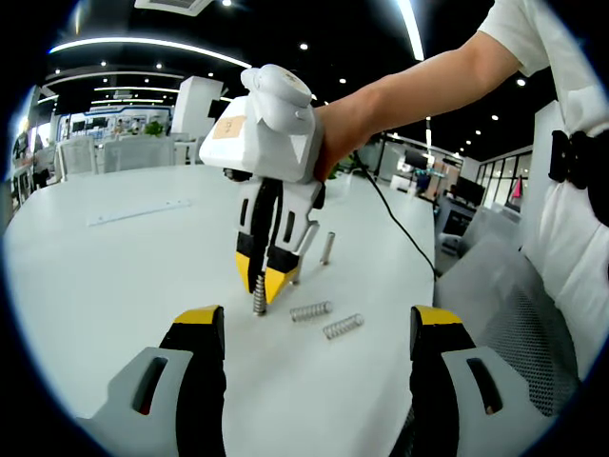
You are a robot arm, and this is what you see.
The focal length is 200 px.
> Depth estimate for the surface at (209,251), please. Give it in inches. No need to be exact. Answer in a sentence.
Seen from the camera, the surface at (209,251) lies at a depth of 12in.
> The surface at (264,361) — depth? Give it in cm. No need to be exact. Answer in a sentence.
The distance from the camera to the surface at (264,361) is 16cm.
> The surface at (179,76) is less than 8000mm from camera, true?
yep
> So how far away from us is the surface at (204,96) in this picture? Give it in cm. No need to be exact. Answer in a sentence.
Measured from the camera, the surface at (204,96) is 425cm away.
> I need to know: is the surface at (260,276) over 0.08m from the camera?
yep
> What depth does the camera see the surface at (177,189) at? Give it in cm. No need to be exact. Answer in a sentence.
The surface at (177,189) appears at a camera distance of 53cm.
